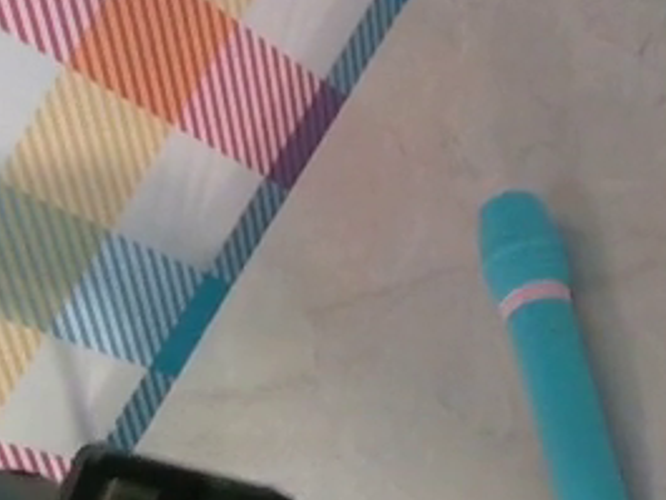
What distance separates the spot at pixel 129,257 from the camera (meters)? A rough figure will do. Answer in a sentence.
In camera coordinates, the spot at pixel 129,257 has a depth of 0.75 metres.
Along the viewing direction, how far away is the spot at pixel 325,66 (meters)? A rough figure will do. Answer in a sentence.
From where the picture was taken, the spot at pixel 325,66 is about 0.77 metres away.
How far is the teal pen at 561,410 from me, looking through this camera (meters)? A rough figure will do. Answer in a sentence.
The depth of the teal pen at 561,410 is 0.45 metres.
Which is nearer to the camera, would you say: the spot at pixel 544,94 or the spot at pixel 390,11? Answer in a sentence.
Looking at the spot at pixel 544,94 and the spot at pixel 390,11, what sits nearer the lens is the spot at pixel 544,94.
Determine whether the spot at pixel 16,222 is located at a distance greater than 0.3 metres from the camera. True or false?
true
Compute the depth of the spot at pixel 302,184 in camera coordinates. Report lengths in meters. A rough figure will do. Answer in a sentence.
Relative to the camera, the spot at pixel 302,184 sits at a depth of 0.72 metres.
